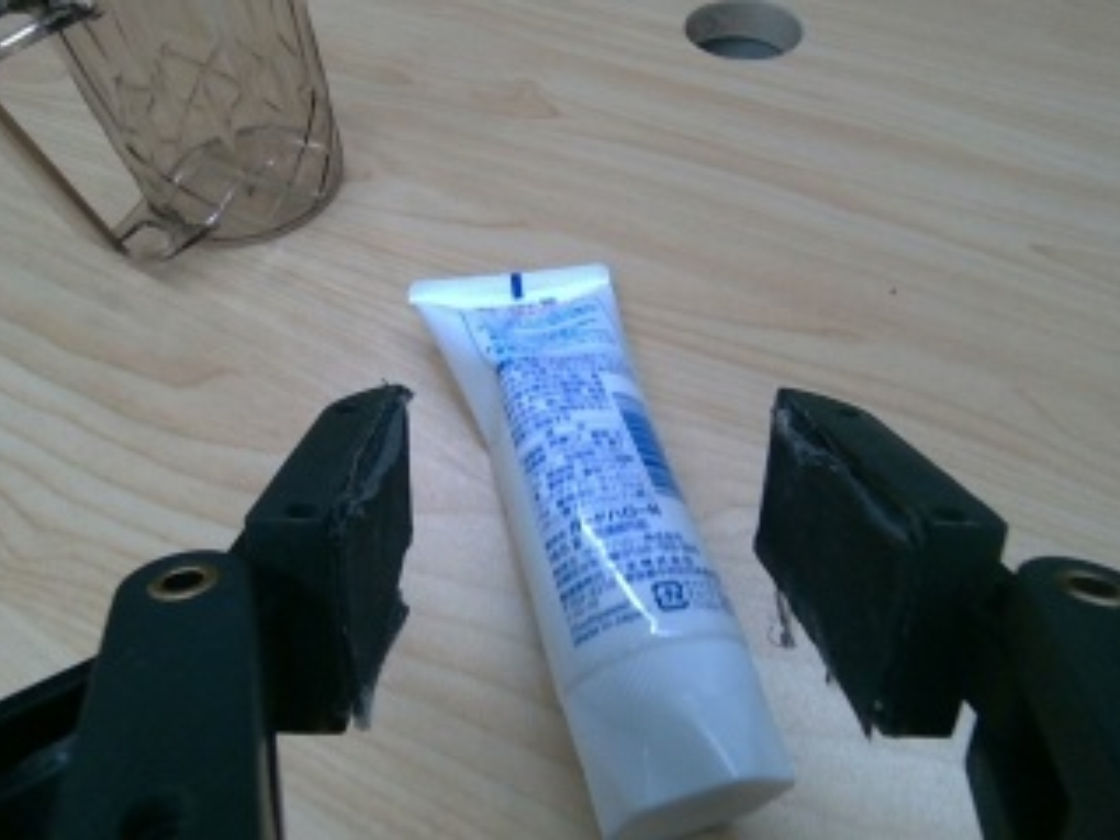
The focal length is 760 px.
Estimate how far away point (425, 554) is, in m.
0.194
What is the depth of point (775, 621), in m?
0.180
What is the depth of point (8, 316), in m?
0.250
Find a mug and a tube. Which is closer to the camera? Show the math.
Mug: pixel (197, 117), depth ≈ 22.0 cm
Tube: pixel (593, 509), depth ≈ 15.7 cm
Comparison: 15.7 < 22.0
Closer to the camera: tube
